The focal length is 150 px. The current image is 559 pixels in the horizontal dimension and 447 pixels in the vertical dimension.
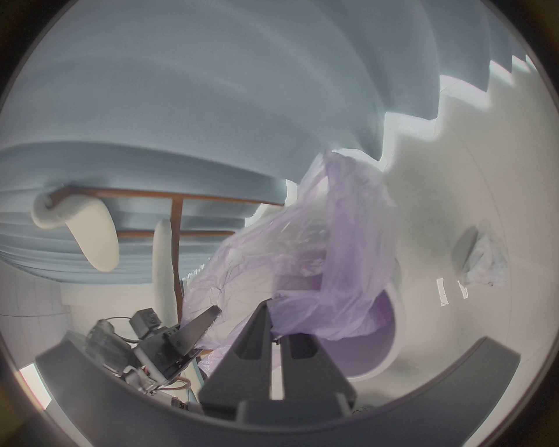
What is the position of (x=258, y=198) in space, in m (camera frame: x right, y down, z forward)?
(-0.064, -0.078, 0.462)

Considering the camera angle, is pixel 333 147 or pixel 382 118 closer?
pixel 382 118

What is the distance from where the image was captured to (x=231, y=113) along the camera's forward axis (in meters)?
0.22

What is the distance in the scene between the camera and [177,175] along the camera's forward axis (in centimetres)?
29.8

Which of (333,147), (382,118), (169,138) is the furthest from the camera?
(333,147)

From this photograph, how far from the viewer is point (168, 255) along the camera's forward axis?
268 millimetres

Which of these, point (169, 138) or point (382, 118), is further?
point (382, 118)

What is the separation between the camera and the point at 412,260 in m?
0.28

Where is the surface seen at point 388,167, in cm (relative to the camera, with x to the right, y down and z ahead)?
(27.7, -14.3, 31.6)

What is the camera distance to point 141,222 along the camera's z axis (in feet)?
1.46

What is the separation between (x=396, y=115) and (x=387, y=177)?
0.17 m

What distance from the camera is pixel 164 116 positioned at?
166 mm

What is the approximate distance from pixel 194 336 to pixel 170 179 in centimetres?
31.9

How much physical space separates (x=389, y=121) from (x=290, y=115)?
10.66 inches

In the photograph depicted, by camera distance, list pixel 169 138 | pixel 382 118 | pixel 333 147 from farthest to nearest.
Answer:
pixel 333 147 > pixel 382 118 > pixel 169 138

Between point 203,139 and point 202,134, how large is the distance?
0.034ft

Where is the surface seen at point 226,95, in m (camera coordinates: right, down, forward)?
(-0.086, -0.211, 0.195)

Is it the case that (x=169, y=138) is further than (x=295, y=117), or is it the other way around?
(x=295, y=117)

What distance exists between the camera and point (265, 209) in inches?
25.46

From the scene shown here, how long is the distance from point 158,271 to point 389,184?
554 mm

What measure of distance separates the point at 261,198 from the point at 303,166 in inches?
6.53

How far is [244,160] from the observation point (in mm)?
293

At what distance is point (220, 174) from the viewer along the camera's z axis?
36.4cm
